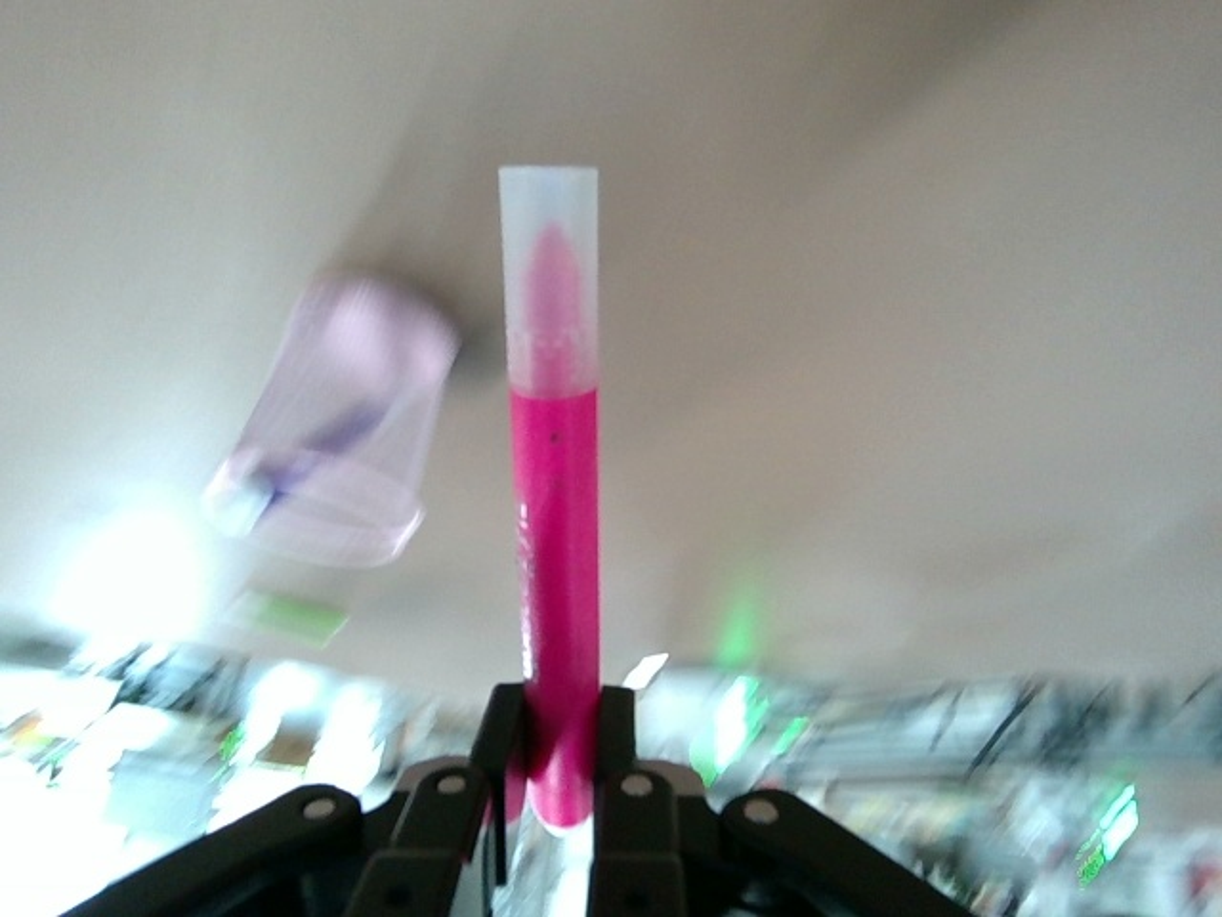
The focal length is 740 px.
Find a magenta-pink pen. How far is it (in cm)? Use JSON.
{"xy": [548, 205], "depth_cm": 11.3}
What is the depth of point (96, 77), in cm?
25.5
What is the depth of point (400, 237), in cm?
30.7
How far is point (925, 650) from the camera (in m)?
0.71
